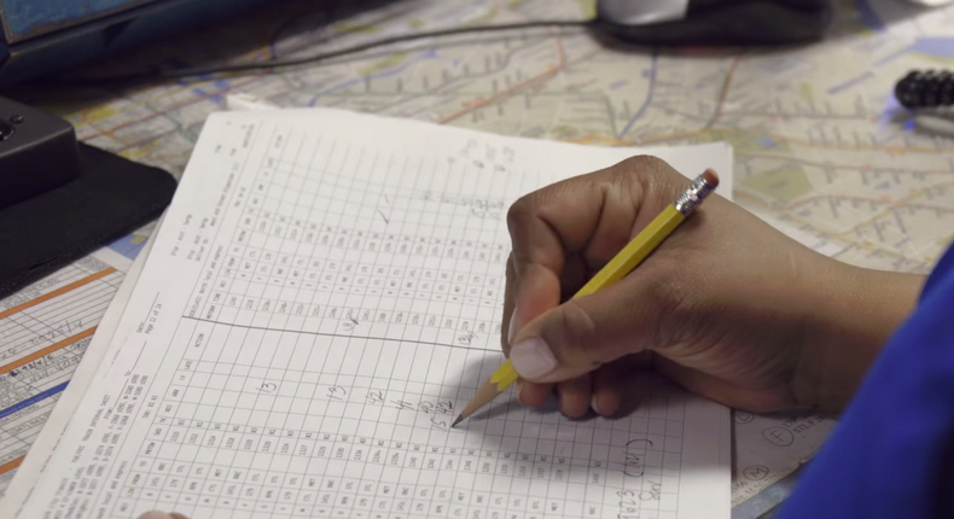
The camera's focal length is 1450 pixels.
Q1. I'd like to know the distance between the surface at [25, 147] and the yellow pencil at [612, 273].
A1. 0.274 m.

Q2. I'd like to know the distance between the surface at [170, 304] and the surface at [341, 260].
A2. 0.077 m.

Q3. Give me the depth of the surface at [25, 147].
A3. 0.642 m.

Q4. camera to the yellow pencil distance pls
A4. 0.547 m.

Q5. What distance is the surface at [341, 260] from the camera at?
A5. 0.635 m.

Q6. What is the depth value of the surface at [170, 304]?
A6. 0.603 m.

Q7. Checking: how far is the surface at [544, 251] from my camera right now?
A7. 0.580 m.

